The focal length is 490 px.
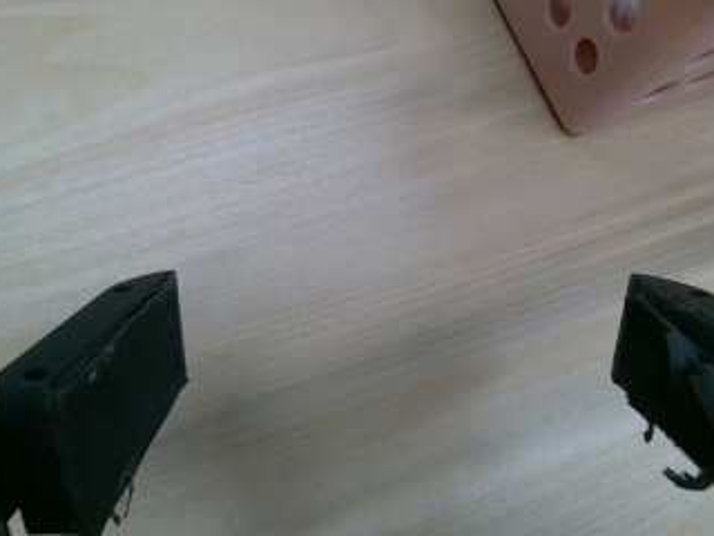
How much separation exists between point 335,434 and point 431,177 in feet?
0.239

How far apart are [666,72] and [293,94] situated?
9.3 cm

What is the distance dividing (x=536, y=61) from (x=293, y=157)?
7.7 cm

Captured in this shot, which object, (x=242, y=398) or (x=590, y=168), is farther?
(x=590, y=168)

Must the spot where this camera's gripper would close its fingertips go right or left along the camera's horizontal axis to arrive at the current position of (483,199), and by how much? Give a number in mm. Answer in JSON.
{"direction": "right", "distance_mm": 26}

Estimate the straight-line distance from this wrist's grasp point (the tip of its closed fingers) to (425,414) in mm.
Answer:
31

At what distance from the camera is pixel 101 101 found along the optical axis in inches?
5.10

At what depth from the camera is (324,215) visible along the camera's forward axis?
5.10 inches

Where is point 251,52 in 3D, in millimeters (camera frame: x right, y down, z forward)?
(-30, -62, 138)

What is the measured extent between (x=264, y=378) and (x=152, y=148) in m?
0.067

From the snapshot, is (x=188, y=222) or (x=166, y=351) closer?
(x=166, y=351)

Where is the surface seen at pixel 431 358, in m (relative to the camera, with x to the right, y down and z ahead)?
(0.019, 0.023, 0.124)

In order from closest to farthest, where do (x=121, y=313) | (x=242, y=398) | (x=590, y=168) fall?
1. (x=121, y=313)
2. (x=242, y=398)
3. (x=590, y=168)

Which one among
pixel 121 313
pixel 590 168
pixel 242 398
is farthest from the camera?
pixel 590 168

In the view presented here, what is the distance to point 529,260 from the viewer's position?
0.438 ft

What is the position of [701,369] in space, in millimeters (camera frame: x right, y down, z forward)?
(51, 15, 72)

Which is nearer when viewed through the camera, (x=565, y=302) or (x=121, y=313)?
(x=121, y=313)

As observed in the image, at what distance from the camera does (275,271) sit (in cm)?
12.4

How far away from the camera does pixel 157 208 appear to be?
0.124 meters

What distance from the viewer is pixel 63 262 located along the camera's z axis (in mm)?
118

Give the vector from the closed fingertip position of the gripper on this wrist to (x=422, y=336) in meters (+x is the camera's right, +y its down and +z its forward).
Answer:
(0.008, 0.010, 0.011)

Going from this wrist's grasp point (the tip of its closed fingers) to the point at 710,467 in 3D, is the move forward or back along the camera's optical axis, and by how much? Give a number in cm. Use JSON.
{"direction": "back", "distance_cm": 4.3}

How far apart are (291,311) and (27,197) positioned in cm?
7.2

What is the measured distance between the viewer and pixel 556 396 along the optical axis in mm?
125

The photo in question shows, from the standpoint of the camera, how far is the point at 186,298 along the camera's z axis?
0.120 meters

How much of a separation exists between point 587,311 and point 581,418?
28 millimetres

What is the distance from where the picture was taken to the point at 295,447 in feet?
0.377
